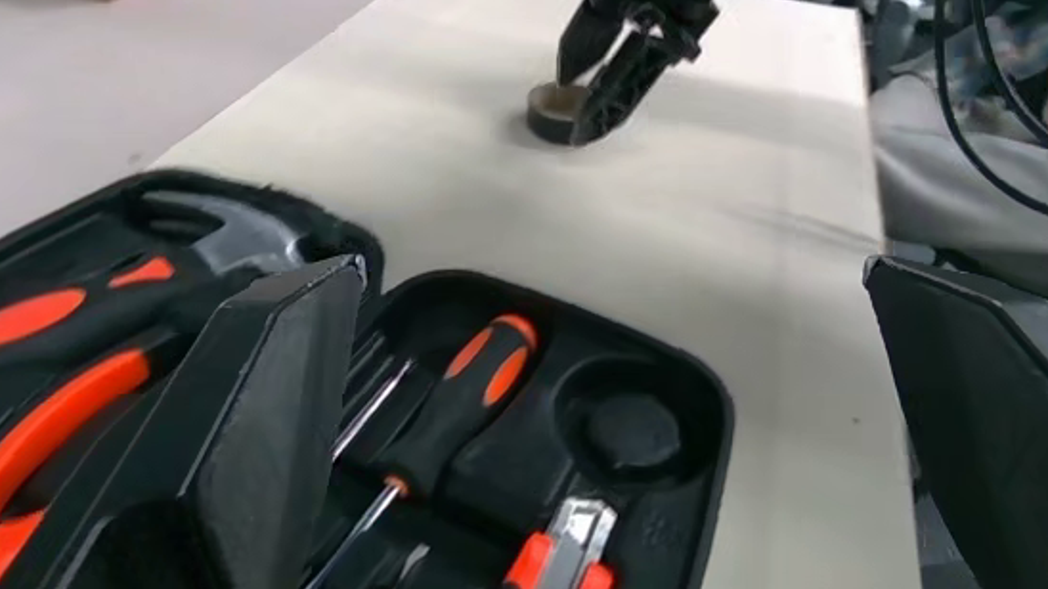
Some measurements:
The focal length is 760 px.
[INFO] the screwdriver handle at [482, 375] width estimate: 2.1 centimetres.
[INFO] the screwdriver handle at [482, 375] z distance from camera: 26.9 centimetres.
